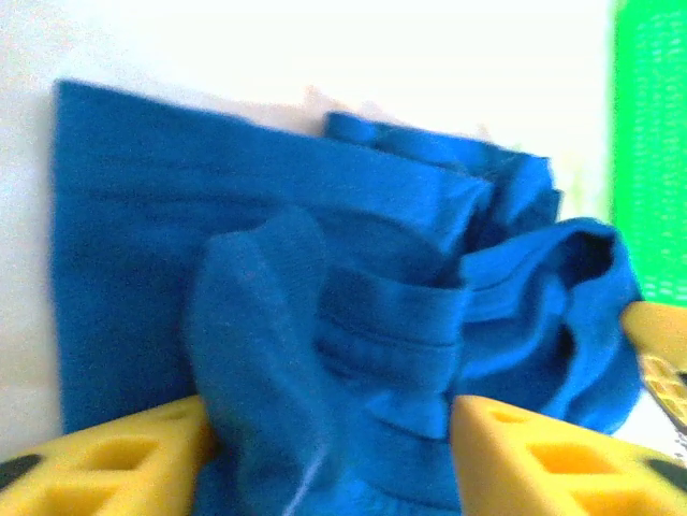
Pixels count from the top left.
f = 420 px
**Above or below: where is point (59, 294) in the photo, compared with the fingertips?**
above

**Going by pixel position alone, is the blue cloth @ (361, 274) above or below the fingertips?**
above

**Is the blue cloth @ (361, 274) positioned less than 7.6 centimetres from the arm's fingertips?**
yes

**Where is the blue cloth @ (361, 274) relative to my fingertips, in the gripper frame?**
0.5 centimetres to the right, 2.3 centimetres up and 2.3 centimetres forward

